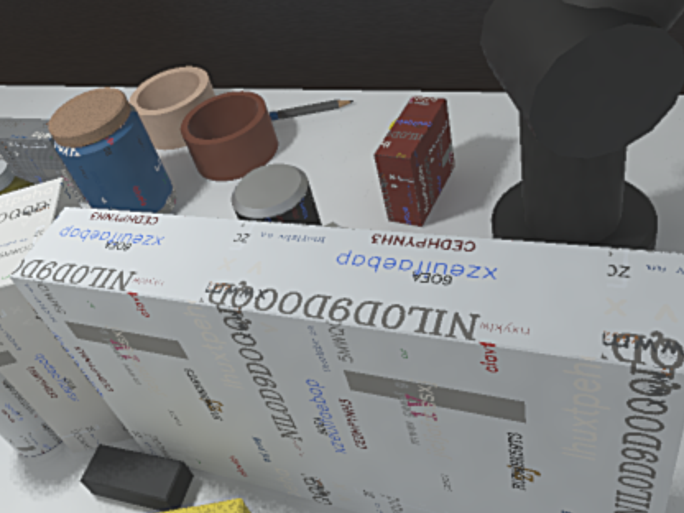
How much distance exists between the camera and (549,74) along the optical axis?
370mm

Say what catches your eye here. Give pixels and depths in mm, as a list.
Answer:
- pencil (308, 109): 728 mm
- jar (110, 153): 579 mm

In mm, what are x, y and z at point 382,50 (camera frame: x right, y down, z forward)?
(60, -310, 1016)

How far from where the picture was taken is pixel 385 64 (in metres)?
1.03

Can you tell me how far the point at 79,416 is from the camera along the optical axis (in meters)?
0.46

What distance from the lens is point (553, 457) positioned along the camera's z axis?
303mm

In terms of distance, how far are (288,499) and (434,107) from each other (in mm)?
323

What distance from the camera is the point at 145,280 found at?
1.048 feet

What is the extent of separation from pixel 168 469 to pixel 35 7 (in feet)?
3.52

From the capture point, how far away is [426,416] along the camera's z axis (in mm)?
311

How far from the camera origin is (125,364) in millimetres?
376

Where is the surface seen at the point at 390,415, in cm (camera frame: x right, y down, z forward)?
(2.1, 7.2, 32.1)

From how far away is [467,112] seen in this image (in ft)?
2.22
